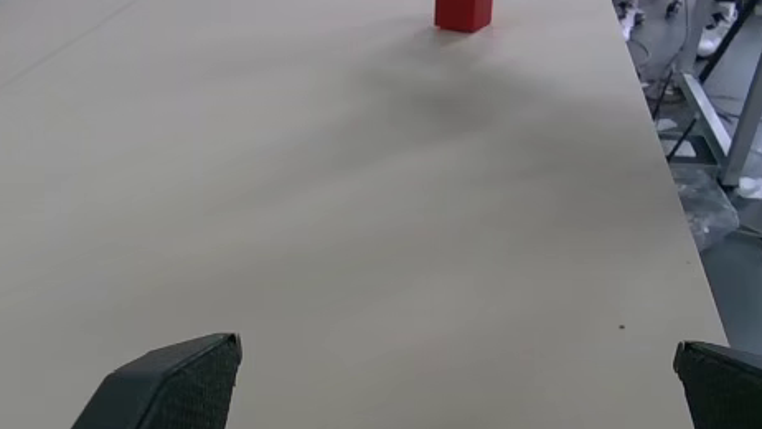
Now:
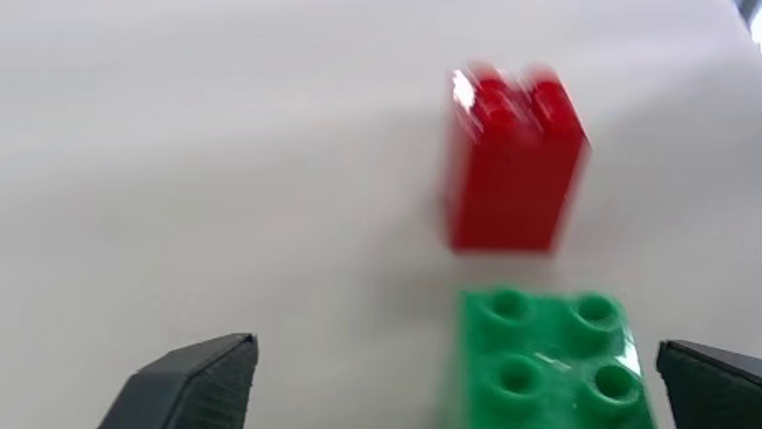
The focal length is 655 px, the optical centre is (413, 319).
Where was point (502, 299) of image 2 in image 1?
moved
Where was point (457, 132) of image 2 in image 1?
moved
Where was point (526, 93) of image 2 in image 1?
moved
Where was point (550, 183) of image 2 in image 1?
moved
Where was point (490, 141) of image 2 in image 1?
moved
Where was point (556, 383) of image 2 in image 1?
moved
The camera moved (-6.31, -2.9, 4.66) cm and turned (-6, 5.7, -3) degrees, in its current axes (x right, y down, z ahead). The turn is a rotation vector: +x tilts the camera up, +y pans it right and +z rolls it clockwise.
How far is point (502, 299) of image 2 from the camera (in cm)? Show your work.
In image 1: it moved, so can't triangulate
Depth by eye ≈ 13.0 cm
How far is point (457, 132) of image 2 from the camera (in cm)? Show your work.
In image 1: it moved, so can't triangulate
Depth by eye ≈ 18.8 cm
